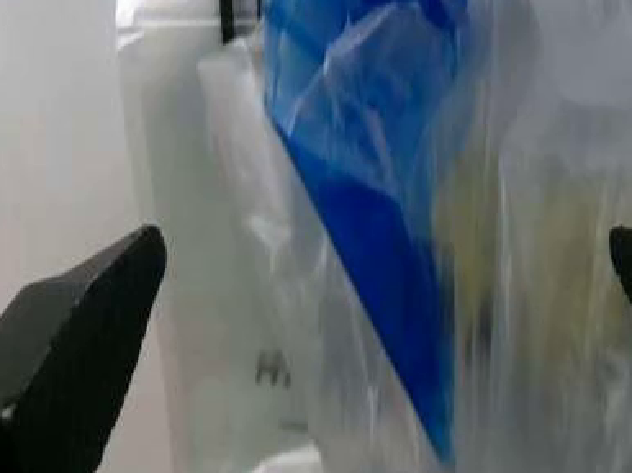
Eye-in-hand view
What's the camera's distance to pixel x=275, y=406 in inches? Answer: 11.2
What's the z-distance of pixel x=182, y=229 from the camera in inches? Answer: 10.6
Quick one: depth of pixel x=189, y=107 in inches? Answer: 9.9
Which one is farther, camera-wise: pixel x=110, y=138 or pixel x=194, y=383? Answer: pixel x=110, y=138
Say which is nearer to the lens: pixel x=125, y=180 or pixel x=133, y=61. Answer: pixel x=133, y=61
Estimate the distance that separates pixel x=194, y=383 and pixel x=110, y=138. Measure in inches. Answer: 6.7
